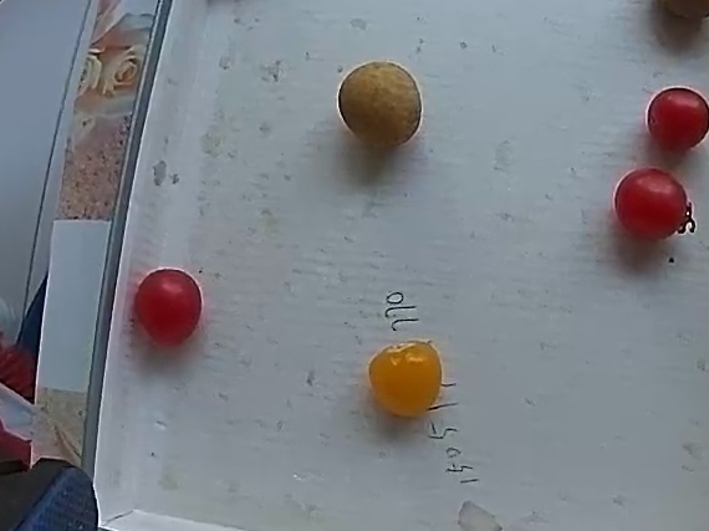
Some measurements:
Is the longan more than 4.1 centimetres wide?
no
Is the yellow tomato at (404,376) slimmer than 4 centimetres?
yes
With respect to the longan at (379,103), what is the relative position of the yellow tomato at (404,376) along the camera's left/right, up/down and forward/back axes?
right by 0.8 centimetres, then down by 8.1 centimetres, then back by 0.9 centimetres
